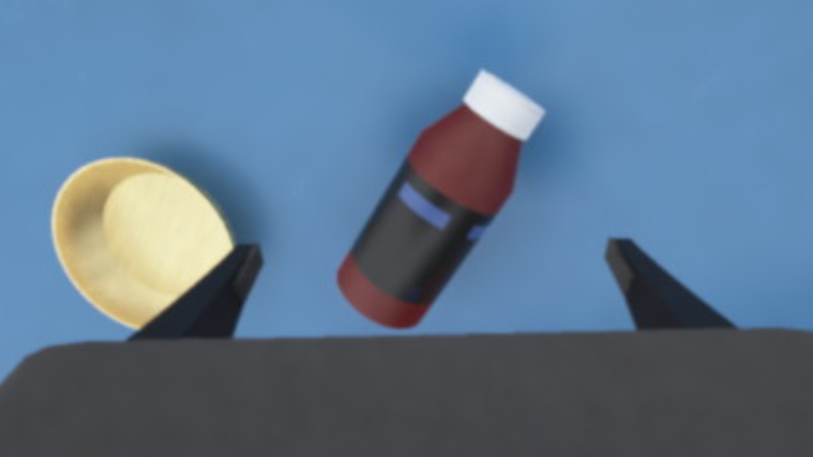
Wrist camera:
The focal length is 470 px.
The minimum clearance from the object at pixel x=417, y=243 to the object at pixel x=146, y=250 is 0.05 m.
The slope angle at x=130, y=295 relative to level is 52°.
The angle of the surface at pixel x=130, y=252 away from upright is 90°.
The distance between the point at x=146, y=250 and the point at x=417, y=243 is 0.16 m.
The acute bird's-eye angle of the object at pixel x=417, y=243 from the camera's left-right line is 60°.
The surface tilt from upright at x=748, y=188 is 90°.
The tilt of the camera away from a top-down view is 25°.
